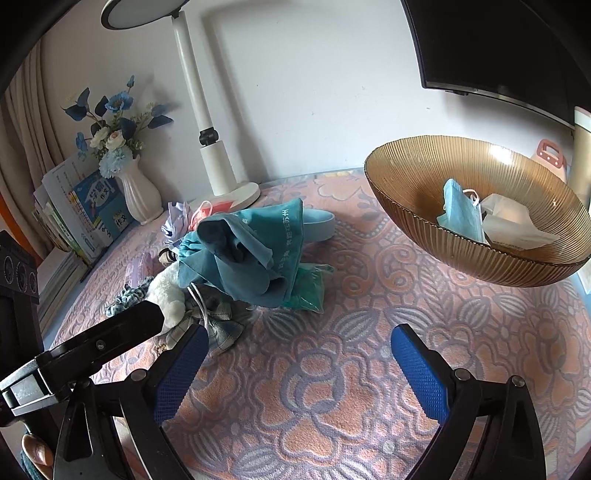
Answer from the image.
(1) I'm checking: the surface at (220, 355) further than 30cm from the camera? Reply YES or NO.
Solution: NO
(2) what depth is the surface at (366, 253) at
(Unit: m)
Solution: The surface at (366, 253) sits about 0.212m away.
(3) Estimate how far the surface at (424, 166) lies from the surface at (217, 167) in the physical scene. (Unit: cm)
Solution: Estimated: 33.6cm.
